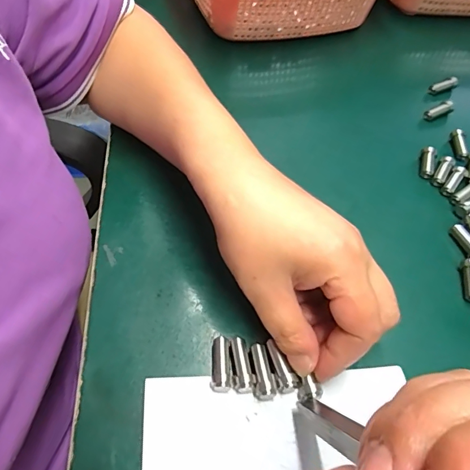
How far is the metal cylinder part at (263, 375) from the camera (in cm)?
22.0
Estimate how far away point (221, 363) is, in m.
0.217
